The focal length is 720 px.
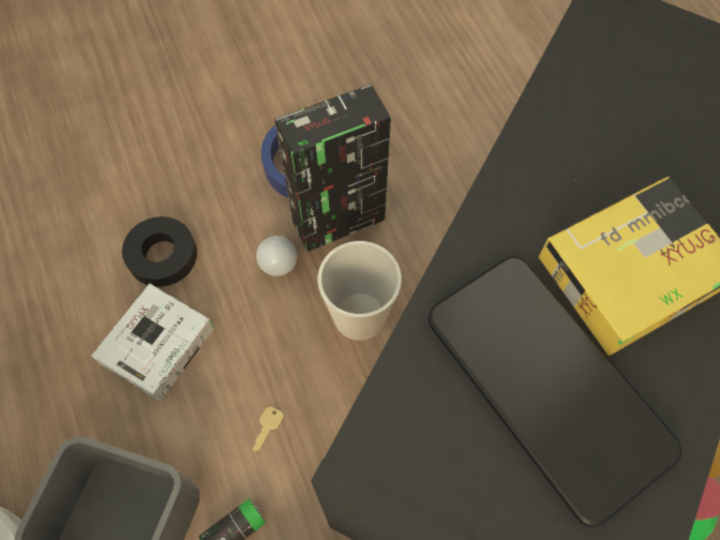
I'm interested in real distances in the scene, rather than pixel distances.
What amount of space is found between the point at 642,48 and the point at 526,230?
183mm

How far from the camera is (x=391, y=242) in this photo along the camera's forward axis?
29.50 inches

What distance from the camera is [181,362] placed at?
2.226 ft

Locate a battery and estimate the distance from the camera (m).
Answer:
[236, 524], 0.610 m

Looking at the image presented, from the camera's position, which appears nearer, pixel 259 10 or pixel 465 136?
pixel 465 136

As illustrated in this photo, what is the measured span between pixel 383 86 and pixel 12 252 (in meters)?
0.431

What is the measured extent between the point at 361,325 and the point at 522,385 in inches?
9.92

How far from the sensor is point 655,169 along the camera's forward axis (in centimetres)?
48.2

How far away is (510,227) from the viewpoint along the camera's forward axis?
1.520 ft

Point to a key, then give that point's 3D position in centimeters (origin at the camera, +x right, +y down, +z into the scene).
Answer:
(267, 425), at (-8.4, 14.2, 66.7)

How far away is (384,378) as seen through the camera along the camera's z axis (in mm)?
422

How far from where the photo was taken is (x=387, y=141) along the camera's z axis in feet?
2.065

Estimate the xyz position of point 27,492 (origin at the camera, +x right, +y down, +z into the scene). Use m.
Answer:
(-0.289, 0.194, 0.648)

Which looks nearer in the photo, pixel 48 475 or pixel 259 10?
pixel 48 475

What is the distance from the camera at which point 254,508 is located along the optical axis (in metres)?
0.615

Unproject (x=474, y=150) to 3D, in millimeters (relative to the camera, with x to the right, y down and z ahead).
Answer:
(127, -132, 797)

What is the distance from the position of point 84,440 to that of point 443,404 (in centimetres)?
32.5

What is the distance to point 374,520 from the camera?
0.410 meters
